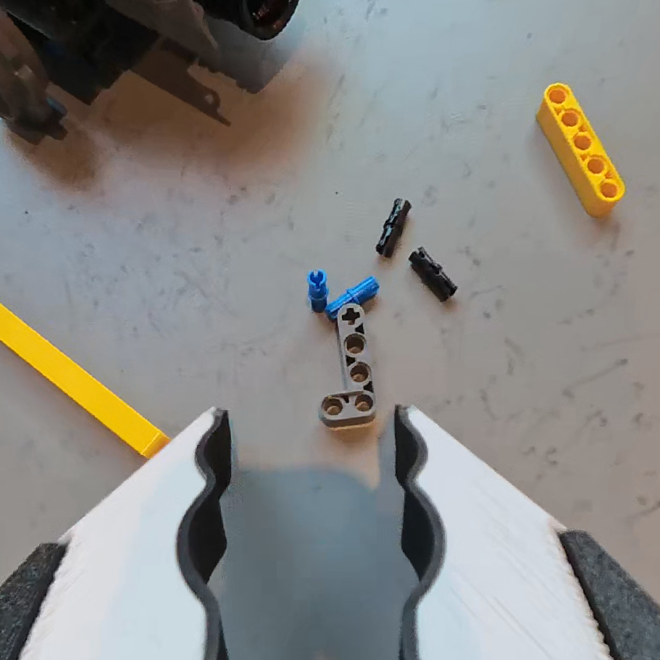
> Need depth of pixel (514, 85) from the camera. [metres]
0.199 m or so.
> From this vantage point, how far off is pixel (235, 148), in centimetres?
Roughly 19.4 cm.
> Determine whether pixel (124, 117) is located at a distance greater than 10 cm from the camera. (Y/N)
Y
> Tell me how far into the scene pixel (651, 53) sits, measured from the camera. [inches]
7.9 in or so.
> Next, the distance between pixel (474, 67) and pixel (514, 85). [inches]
Straight line: 0.5 in.
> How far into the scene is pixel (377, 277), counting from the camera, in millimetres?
The depth is 175 mm.
